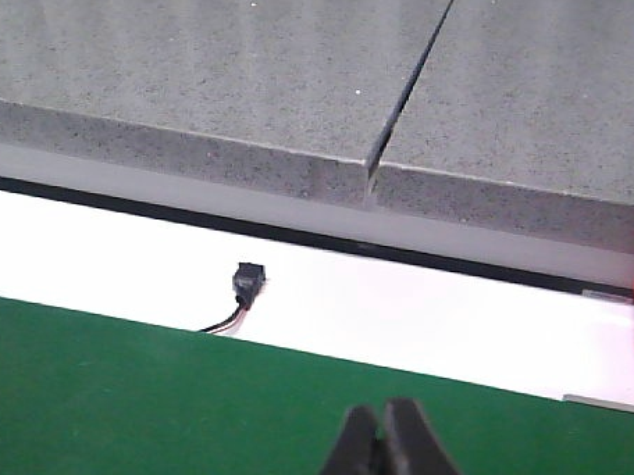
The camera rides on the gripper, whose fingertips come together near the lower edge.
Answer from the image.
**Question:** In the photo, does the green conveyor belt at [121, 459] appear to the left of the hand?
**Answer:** Yes

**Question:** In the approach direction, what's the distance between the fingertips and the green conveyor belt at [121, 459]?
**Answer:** 17.7 centimetres

